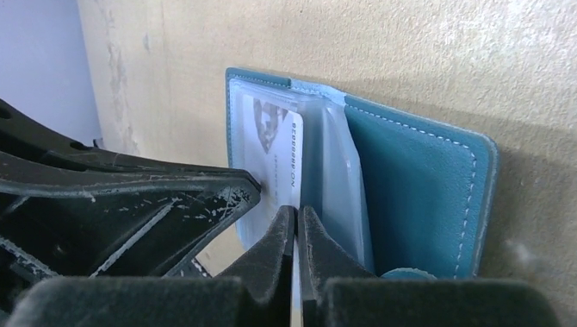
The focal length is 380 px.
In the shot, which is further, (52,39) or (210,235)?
(52,39)

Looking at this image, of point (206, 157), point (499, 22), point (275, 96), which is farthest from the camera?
point (206, 157)

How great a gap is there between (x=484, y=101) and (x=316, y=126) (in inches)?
2.27

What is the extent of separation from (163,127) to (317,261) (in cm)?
27.8

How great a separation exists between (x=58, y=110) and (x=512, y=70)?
0.700 metres

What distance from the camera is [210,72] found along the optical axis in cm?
23.0

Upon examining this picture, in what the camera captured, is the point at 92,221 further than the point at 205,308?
Yes

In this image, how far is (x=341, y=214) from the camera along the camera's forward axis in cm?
13.2

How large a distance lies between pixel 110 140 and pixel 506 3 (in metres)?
0.590

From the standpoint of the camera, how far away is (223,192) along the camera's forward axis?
160 mm

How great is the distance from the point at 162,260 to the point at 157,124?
0.697ft

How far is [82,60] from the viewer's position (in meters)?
0.630

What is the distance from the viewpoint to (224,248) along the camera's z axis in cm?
27.4

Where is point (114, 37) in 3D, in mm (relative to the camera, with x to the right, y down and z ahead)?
(-190, -137, 417)

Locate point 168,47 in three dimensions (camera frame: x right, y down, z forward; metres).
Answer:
(-0.090, -0.086, 0.284)

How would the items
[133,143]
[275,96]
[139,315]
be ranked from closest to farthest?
[139,315] → [275,96] → [133,143]

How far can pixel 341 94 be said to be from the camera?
5.38 inches

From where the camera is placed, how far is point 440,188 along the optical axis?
4.20 inches

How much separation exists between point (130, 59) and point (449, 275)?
36.8cm

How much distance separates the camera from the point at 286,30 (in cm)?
15.9

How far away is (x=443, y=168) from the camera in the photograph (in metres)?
0.105

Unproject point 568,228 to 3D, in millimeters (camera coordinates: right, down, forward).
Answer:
(65, 15, 84)

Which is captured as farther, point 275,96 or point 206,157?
point 206,157
